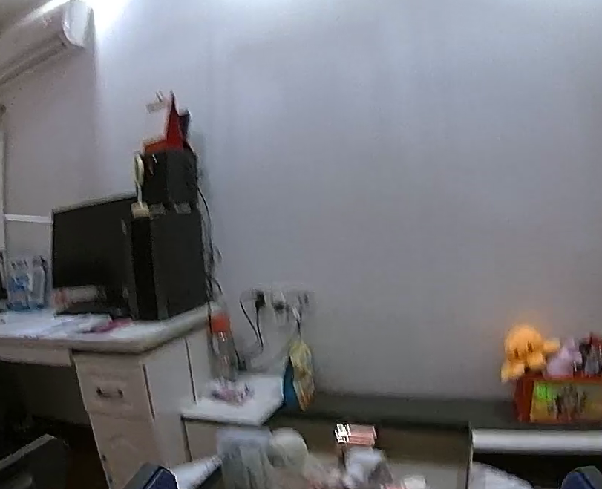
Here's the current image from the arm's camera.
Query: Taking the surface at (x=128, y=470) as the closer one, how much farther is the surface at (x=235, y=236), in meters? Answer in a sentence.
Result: My estimate is 0.41 m.
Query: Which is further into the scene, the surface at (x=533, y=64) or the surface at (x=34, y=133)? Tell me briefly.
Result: Probably the surface at (x=34, y=133).
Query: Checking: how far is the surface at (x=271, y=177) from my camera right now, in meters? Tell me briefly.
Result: Somewhere near 1.65 m.
